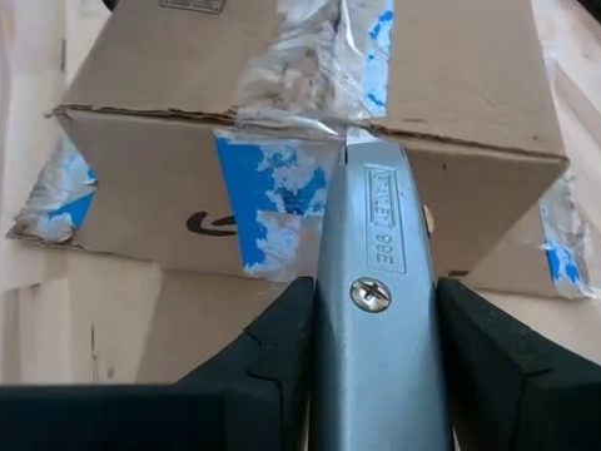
Has the point at (x=120, y=340) got more than 10 cm of space between it and the camera?
A: Yes
B: No
Answer:
A: Yes
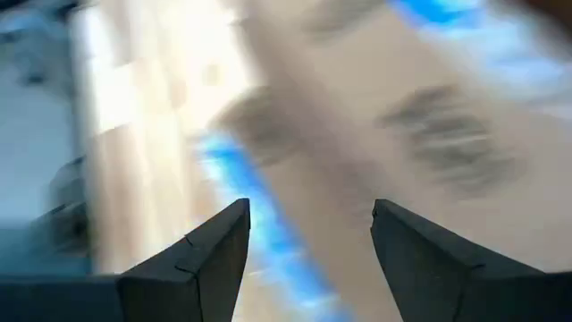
Has the point at (x=96, y=17) got more than 24 cm of space between it and the camera?
A: No
B: Yes
Answer:
B: Yes
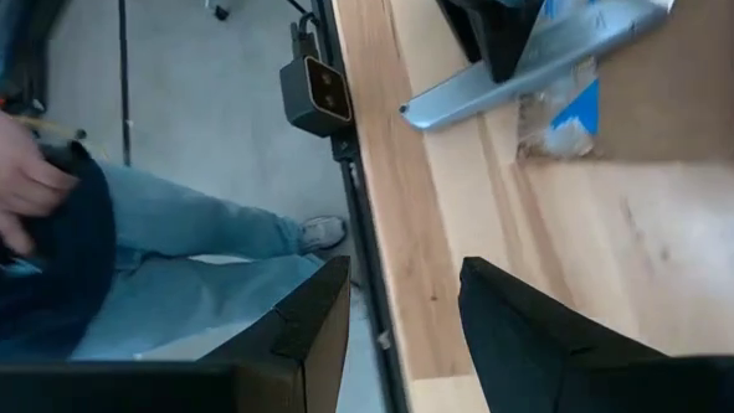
Has the point at (x=537, y=63) got more than 50 cm of space between it and the camera?
A: Yes
B: No
Answer:
B: No
